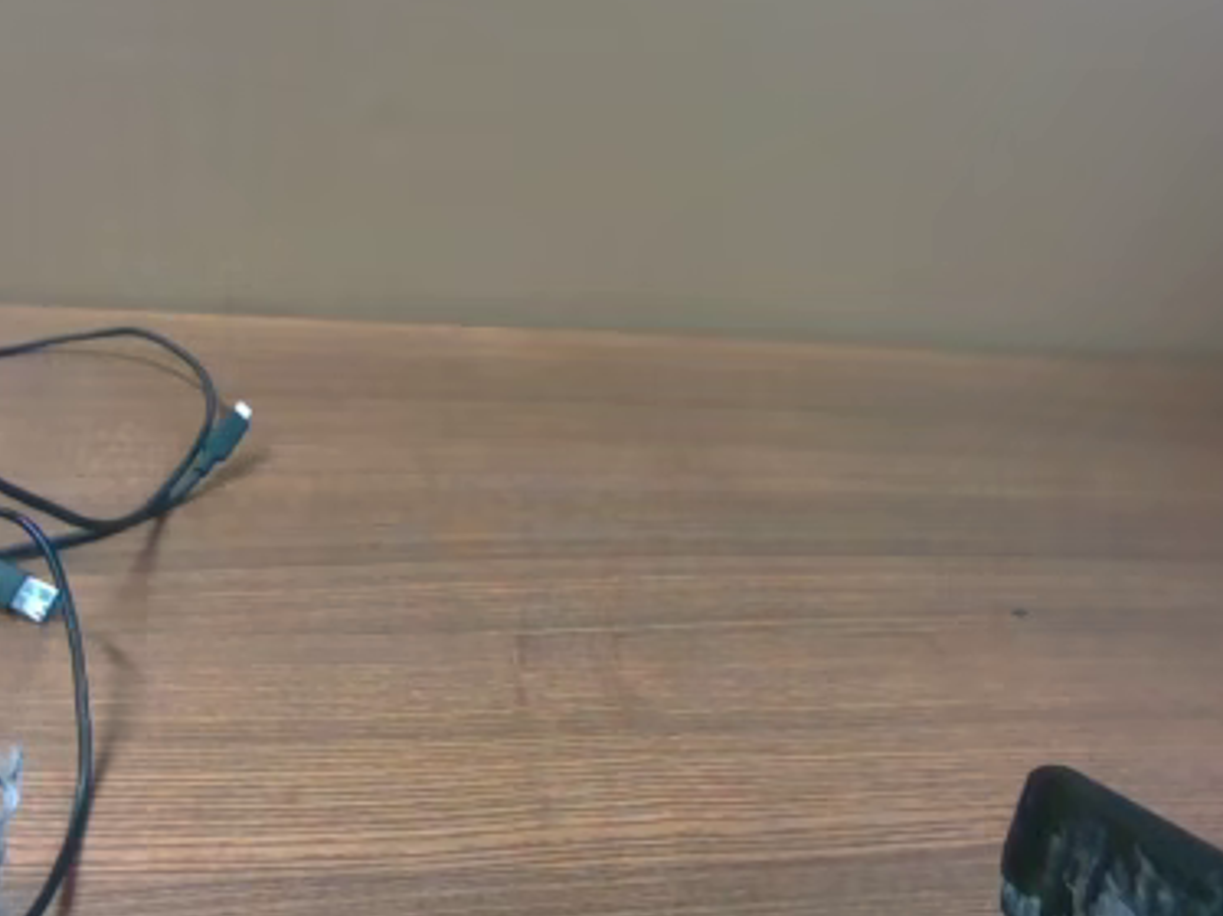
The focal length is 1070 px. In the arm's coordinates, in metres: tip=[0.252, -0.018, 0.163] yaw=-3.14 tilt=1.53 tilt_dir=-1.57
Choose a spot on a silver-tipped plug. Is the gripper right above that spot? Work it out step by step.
Silver-tipped plug: pixel (31, 603)
Where the gripper would land: below the picture
Gap right in the picture ~ -0.154 m
Gap up in the picture ~ 0.228 m
Picture right, in the arm's axes = (cos(yaw), sin(yaw)) = (cos(-3.14), sin(-3.14)) = (-1.000, -0.002)
Picture up, in the arm's axes = (-sin(yaw), cos(yaw)) = (0.002, -1.000)
Move = gap right * picture right + gap up * picture up = -0.154 * (-1.000, -0.002) + 0.228 * (0.002, -1.000) = (0.154, -0.228) m
Target = tip + move = (0.252, -0.018) + (0.154, -0.228) = (0.406, -0.246) m
Distance to move = sqrt(0.154**2 + (-0.228)**2) = 0.275 m
Lined up (within 0.02 m)? 0.275 >= 0.02, so no
